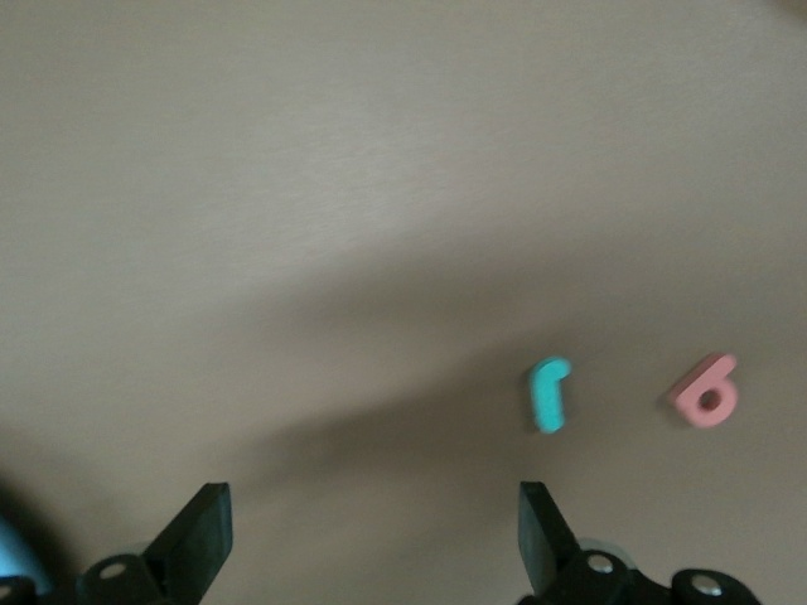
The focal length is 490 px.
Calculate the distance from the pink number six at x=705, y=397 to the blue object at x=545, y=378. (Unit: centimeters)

8.2 centimetres.

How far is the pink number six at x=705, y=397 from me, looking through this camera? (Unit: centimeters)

23.2 centimetres.

